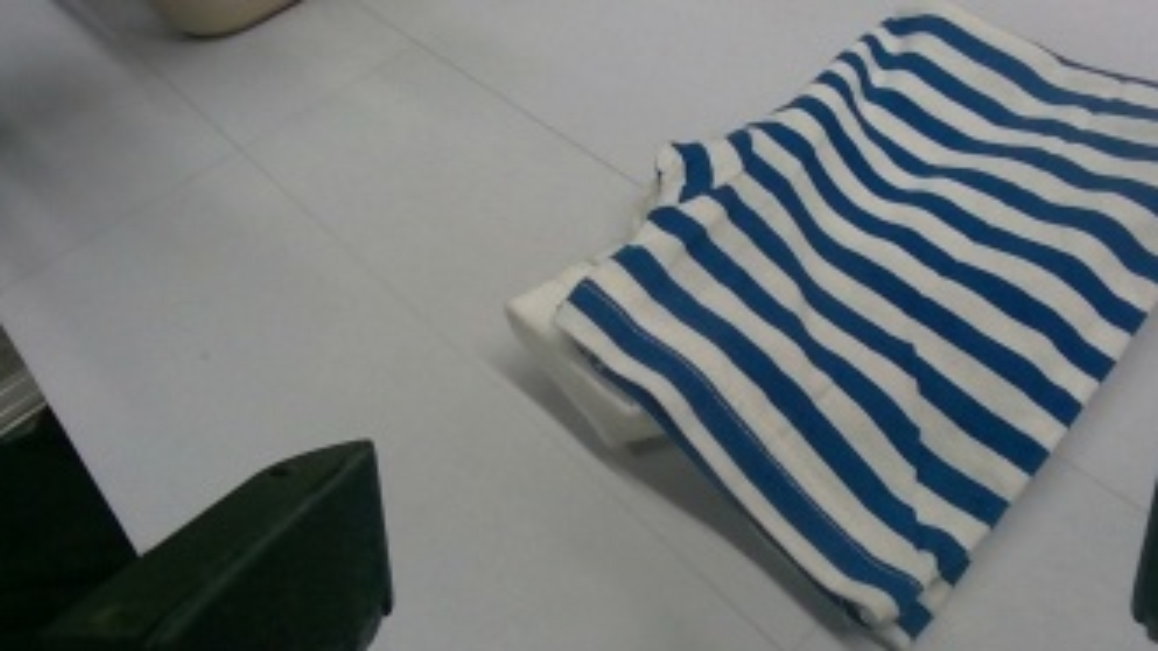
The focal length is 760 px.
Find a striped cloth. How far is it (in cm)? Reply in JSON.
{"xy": [862, 313], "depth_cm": 22.3}
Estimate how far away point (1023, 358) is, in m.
0.21
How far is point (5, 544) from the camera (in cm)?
23.3
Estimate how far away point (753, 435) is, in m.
0.20
